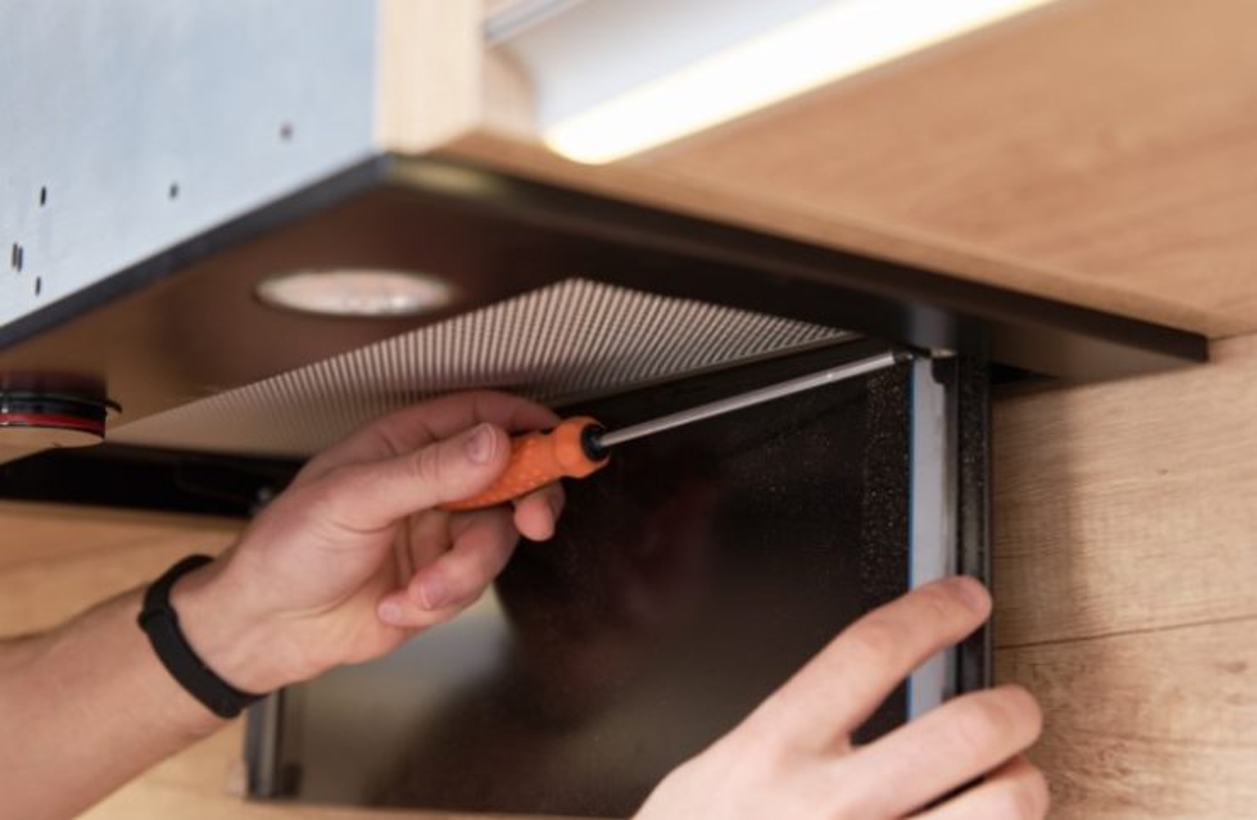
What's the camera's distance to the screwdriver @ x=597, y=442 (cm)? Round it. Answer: 93 centimetres.
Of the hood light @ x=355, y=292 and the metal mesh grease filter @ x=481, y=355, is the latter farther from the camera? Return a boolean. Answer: True
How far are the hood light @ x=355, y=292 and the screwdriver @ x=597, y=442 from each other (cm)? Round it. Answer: 19 centimetres.
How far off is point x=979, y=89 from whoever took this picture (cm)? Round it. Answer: 64 centimetres.
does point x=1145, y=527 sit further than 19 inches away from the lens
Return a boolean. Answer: True
